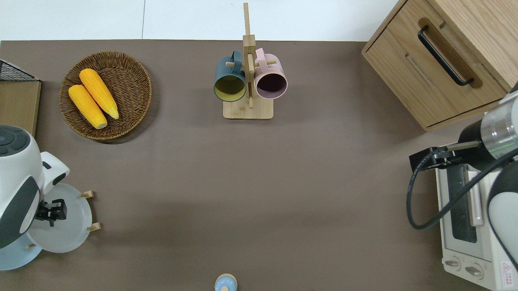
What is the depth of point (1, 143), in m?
0.40
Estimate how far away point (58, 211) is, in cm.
60.8
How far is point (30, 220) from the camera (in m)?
0.45
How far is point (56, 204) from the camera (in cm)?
60.9
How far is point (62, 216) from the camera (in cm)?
63.5
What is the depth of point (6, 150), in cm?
40.0
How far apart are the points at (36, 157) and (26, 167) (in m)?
0.02
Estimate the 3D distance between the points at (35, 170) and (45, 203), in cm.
18.8
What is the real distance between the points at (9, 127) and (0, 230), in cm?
15.2
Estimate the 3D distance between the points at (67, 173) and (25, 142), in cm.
17.5
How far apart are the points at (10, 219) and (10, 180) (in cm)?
5.5
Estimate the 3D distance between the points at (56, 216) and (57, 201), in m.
0.05
